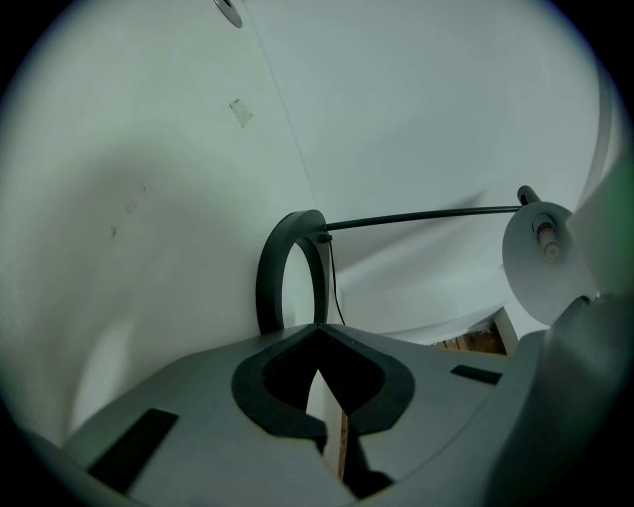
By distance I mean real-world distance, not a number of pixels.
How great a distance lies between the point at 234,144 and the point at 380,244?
1.100 ft

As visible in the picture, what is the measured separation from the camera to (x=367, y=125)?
0.18 m

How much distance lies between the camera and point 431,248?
0.34 m

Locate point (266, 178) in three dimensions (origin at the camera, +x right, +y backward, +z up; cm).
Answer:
(-4.2, -11.4, 6.3)

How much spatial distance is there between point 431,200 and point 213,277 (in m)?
0.36

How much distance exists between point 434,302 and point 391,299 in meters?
0.14

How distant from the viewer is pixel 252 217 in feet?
0.31

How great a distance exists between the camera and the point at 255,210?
98mm

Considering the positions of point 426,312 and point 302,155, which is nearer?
point 302,155

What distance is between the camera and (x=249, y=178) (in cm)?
9.2

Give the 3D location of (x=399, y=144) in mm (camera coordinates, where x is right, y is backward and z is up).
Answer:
(134, -195, 176)

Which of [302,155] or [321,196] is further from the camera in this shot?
[321,196]

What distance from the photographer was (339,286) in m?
0.45

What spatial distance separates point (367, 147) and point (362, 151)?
0.01 metres

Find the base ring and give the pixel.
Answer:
(289, 260)

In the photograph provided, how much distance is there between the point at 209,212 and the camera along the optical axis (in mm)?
63

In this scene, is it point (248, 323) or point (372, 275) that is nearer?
point (248, 323)

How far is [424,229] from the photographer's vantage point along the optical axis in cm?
30.3
